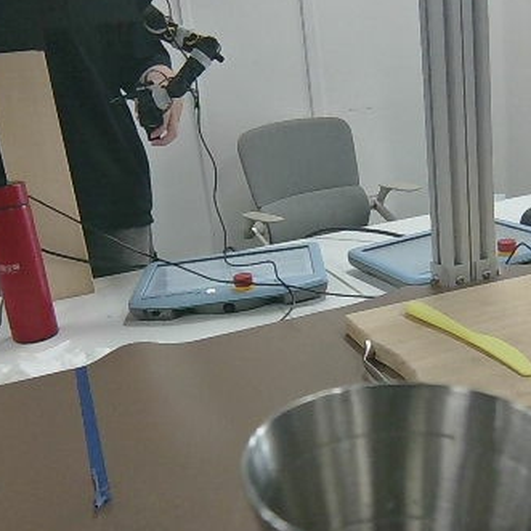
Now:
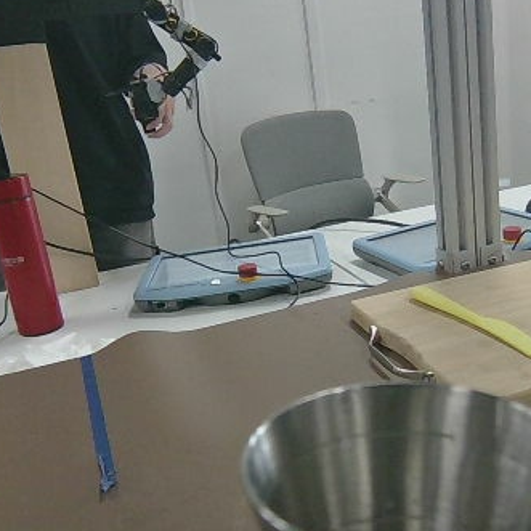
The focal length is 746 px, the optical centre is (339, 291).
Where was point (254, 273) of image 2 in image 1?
[249, 283]
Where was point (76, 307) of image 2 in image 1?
[71, 314]
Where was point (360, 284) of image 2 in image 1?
[355, 295]
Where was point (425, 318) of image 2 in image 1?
[420, 333]
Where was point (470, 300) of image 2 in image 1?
[465, 316]
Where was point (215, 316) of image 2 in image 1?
[211, 327]
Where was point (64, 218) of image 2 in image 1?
[61, 226]
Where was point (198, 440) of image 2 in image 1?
[192, 455]
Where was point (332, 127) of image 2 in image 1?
[329, 134]
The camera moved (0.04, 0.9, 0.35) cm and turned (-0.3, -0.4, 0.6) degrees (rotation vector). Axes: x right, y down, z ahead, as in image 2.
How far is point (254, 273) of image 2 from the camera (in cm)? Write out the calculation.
In image 1: (249, 283)
Lens distortion: small
With the camera's turn undone = (249, 283) rotated by (0.3, 0.4, -0.6) degrees = (254, 280)
Parallax in y = 280 - 273 = 7 px, too small to triangulate
Estimated depth: about 108.9 cm
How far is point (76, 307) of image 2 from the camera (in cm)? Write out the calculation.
In image 1: (71, 314)
Lens distortion: small
With the camera's turn undone = (71, 314) rotated by (0.3, 0.4, -0.6) degrees = (77, 313)
Parallax in y = 313 - 307 = 6 px, too small to triangulate
Estimated depth: about 116.3 cm
